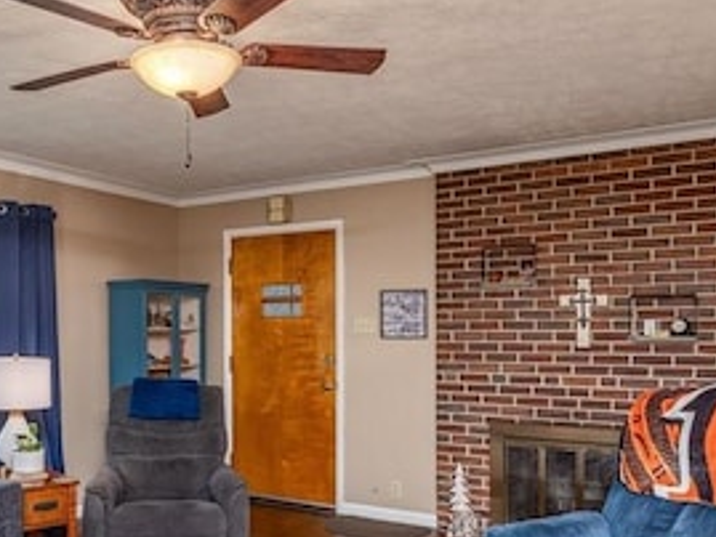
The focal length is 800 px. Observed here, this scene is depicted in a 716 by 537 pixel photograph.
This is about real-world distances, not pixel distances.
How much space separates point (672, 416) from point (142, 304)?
3427mm

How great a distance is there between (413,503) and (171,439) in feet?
6.07

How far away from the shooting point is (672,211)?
184 inches

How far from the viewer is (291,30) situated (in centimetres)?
286

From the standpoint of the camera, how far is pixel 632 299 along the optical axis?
473 cm

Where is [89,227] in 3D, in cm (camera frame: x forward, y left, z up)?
(526, 183, 28)

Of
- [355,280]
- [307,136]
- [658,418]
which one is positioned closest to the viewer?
[658,418]

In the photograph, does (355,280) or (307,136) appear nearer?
(307,136)

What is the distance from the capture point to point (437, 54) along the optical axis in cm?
322

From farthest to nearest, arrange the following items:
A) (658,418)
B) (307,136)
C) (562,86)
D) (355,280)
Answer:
(355,280), (307,136), (562,86), (658,418)

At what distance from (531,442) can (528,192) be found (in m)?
1.49

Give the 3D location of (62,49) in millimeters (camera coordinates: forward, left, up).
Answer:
(2938, 1116, 823)

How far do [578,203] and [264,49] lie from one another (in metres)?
3.06

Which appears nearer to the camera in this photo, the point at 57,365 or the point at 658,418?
the point at 658,418

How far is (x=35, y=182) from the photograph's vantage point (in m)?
4.84

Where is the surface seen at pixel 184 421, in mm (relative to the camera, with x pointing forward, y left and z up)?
(4225, 951, -836)

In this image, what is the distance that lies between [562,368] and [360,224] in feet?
5.30

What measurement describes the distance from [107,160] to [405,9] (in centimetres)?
265

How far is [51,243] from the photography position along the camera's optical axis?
474 cm

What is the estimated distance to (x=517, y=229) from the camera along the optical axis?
5037 mm

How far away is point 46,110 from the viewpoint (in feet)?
12.2

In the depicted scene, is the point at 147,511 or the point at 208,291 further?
the point at 208,291

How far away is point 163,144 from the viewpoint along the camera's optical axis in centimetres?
447
